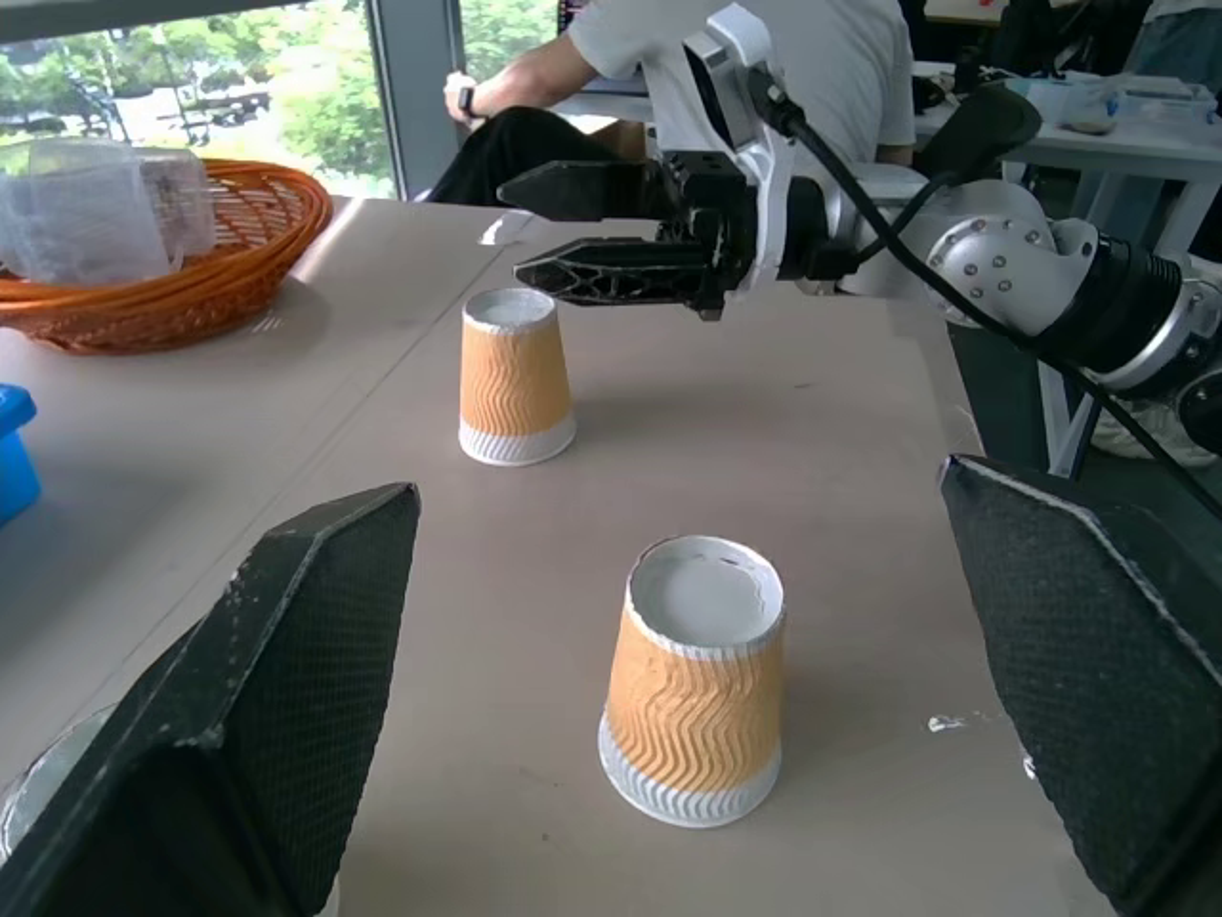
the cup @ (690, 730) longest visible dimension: 10 cm.
